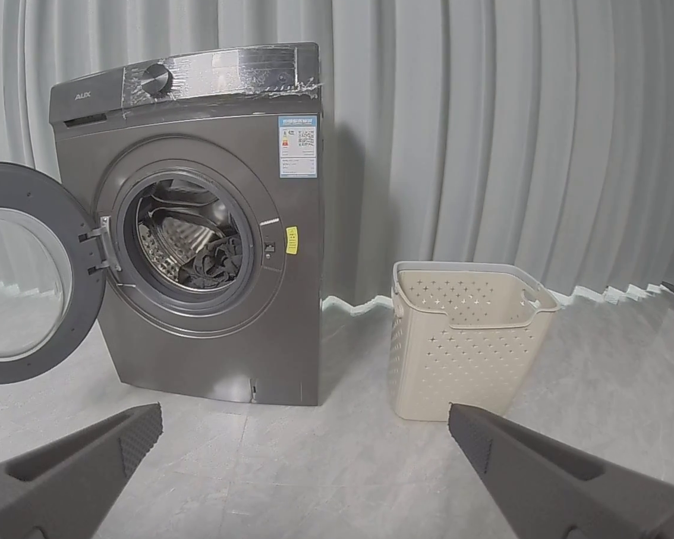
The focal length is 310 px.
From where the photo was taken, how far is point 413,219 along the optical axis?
1.169m

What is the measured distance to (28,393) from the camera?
0.656m

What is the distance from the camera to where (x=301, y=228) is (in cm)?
58.0

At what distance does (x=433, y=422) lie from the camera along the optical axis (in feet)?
2.510

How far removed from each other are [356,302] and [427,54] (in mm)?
974

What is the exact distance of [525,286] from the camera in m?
0.783

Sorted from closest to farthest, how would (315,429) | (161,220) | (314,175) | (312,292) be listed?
(314,175), (312,292), (315,429), (161,220)

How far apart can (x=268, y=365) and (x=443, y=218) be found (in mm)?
846

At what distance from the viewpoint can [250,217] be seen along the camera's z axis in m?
0.577

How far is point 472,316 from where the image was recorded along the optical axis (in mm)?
895

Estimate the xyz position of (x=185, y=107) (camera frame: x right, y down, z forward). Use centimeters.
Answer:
(-26.8, -29.2, 47.1)

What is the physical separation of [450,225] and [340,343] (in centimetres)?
61.4

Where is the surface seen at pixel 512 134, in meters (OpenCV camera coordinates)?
(0.673, -0.497, 1.032)

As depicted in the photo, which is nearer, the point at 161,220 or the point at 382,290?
the point at 161,220

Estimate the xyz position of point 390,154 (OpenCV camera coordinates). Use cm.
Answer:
(20.3, -41.8, 109.2)

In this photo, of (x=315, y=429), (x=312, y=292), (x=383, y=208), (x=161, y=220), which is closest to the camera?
(x=312, y=292)

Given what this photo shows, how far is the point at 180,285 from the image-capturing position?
2.341ft

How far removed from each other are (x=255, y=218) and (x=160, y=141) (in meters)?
0.241

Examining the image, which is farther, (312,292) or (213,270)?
(213,270)

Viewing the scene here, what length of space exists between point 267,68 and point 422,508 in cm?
90.1

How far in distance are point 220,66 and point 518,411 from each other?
109.7cm

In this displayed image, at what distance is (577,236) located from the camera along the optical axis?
3.955 feet

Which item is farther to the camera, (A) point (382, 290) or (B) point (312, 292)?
(A) point (382, 290)
